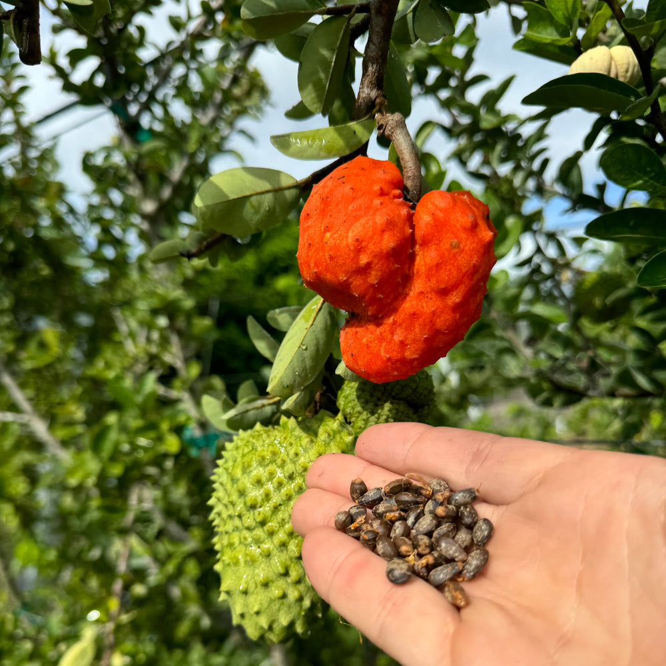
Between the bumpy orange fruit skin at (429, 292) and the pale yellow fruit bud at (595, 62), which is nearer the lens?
bumpy orange fruit skin
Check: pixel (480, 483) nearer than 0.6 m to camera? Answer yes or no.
yes
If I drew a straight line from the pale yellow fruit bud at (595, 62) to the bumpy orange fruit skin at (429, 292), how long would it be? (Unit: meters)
0.168
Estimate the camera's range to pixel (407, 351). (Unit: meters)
0.309
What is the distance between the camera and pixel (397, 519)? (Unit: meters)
0.407
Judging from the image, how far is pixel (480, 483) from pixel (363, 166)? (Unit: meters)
0.203
